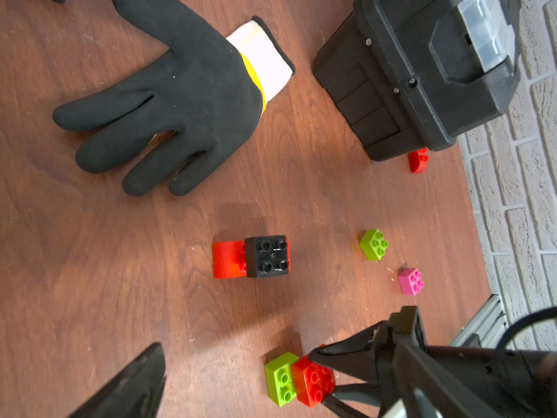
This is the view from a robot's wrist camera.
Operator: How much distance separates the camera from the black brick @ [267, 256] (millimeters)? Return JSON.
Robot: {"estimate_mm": 195}
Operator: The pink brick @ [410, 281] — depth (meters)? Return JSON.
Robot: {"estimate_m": 0.378}
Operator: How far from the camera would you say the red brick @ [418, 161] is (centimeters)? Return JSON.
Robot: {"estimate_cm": 46.2}
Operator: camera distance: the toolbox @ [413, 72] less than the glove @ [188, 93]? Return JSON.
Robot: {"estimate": false}
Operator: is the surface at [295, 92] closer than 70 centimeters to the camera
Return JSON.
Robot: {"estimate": true}
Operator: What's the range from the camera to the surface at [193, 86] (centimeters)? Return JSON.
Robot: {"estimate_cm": 22.8}
